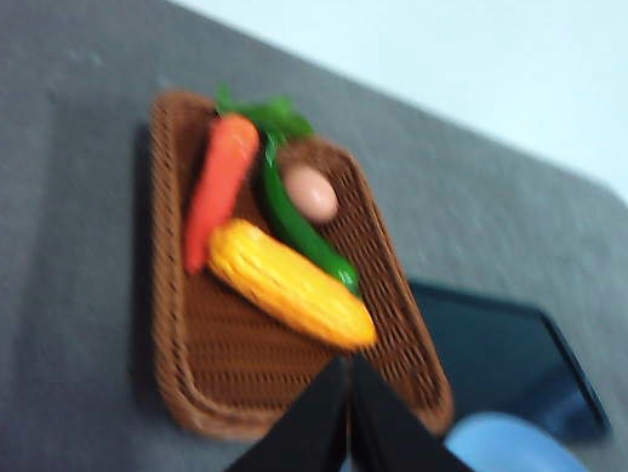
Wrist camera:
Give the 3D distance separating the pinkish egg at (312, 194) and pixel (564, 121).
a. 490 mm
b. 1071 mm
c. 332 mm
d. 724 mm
d
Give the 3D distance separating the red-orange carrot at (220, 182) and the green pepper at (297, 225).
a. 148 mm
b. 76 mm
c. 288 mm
b
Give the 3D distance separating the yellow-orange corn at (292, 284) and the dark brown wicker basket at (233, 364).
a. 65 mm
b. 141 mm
a
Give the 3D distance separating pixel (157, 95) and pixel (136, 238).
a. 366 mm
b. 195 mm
b
